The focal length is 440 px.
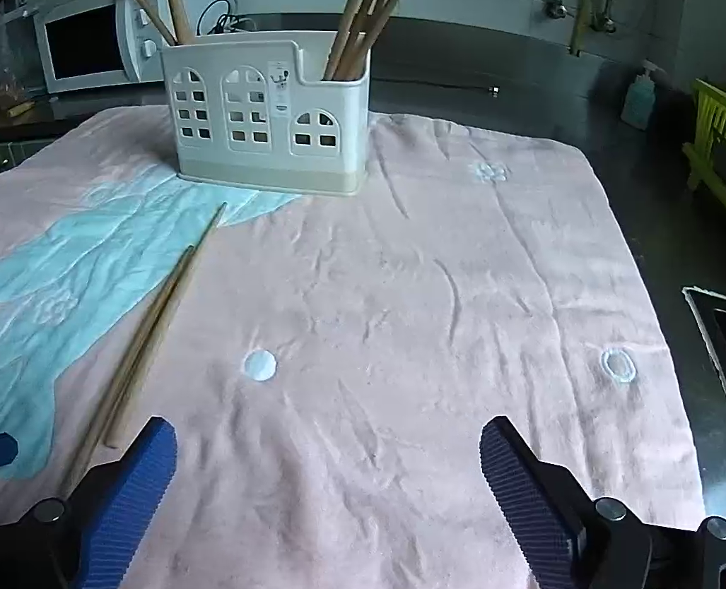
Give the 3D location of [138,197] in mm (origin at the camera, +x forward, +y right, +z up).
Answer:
(387, -223, 99)

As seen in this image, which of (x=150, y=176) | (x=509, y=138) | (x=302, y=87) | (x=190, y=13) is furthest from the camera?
(x=190, y=13)

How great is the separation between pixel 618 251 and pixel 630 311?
0.089 meters

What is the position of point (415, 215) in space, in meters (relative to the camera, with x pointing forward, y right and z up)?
(0.371, 0.046, 0.068)

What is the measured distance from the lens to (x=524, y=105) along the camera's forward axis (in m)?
0.766

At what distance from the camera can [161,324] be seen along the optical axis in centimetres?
25.5

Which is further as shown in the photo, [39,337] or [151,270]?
[151,270]

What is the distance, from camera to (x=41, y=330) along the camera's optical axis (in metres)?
0.249

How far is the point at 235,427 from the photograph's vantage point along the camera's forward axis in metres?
0.210

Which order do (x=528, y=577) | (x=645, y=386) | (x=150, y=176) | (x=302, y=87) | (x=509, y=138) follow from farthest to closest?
(x=509, y=138), (x=150, y=176), (x=302, y=87), (x=645, y=386), (x=528, y=577)

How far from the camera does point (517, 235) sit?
357mm

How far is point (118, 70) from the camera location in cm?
78.1

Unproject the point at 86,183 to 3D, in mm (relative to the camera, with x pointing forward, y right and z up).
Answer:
(412, -312, 130)

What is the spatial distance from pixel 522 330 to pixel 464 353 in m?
0.048

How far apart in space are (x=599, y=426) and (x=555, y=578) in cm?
18.2

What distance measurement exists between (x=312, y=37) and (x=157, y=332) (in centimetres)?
29.2

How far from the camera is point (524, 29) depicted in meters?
0.882

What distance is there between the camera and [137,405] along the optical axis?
21.4 centimetres

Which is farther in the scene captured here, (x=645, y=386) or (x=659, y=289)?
(x=659, y=289)

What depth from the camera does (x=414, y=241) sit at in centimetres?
34.1

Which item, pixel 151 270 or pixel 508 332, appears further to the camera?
pixel 151 270

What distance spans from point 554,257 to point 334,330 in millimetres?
197

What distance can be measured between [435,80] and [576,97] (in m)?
0.387
